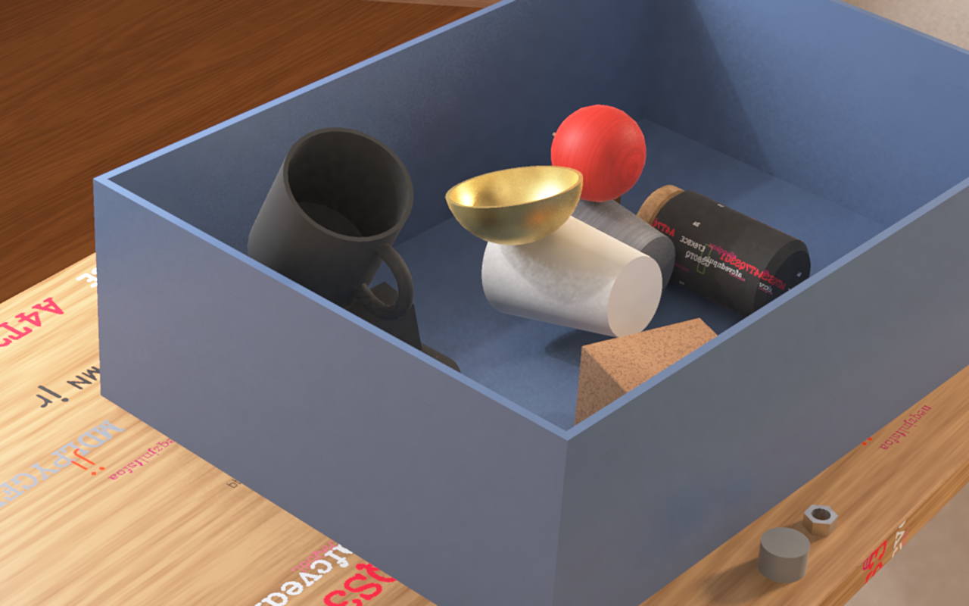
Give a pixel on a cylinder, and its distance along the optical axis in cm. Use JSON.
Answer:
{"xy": [783, 554], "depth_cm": 149.3}

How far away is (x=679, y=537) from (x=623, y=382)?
0.120 meters

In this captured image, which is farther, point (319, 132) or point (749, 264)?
point (749, 264)

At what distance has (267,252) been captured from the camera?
4.904 feet

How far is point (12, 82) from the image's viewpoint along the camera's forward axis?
13.172ft

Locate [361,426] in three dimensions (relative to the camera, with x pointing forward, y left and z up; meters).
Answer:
(1.447, 0.075, -0.075)

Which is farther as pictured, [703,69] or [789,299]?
[703,69]

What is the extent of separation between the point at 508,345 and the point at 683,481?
286 mm

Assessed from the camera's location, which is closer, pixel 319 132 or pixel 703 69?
pixel 319 132

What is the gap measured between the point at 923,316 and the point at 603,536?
0.347 m

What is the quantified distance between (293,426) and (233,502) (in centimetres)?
8.0

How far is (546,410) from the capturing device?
1.640m

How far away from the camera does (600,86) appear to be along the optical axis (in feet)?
6.371

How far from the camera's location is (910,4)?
2.166m

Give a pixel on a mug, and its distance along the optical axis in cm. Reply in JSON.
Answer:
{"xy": [342, 202], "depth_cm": 155.1}

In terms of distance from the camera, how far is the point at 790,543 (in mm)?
1503

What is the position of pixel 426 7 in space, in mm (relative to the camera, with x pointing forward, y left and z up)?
(4355, 106, 539)

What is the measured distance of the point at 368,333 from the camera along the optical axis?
55.45 inches

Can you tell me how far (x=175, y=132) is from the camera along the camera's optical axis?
12.804 ft
